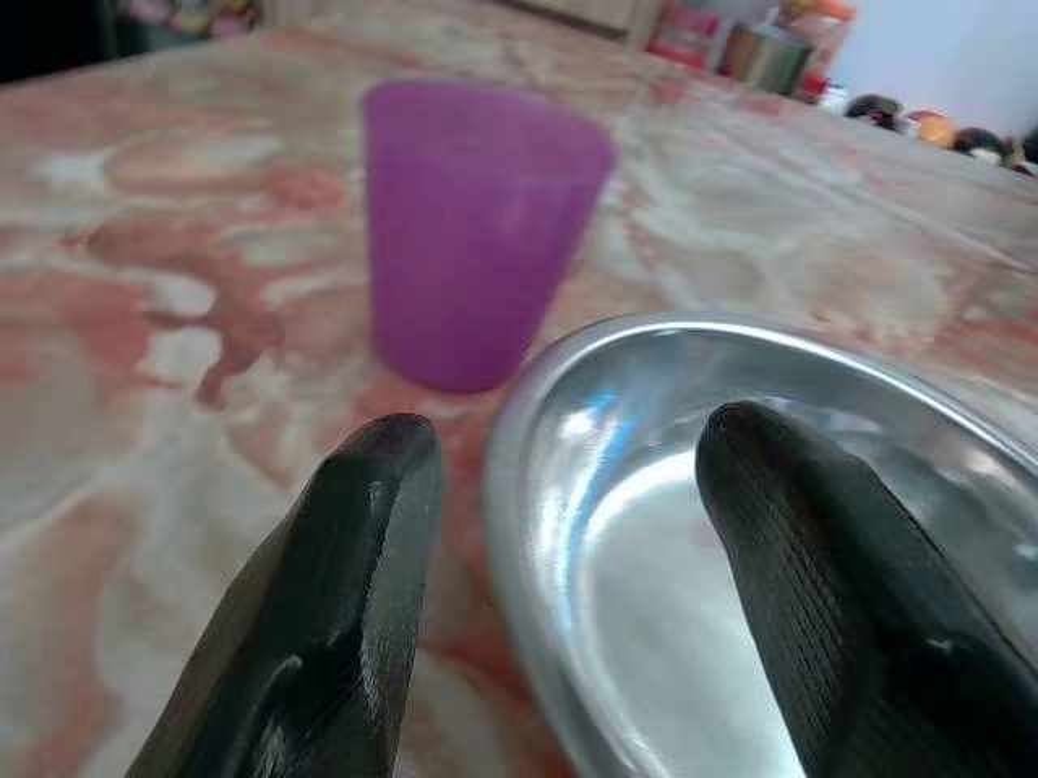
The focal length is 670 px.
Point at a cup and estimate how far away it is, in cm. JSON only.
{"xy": [479, 226], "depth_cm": 15.6}
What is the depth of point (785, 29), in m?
1.233
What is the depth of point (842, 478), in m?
0.073
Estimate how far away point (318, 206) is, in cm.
28.5
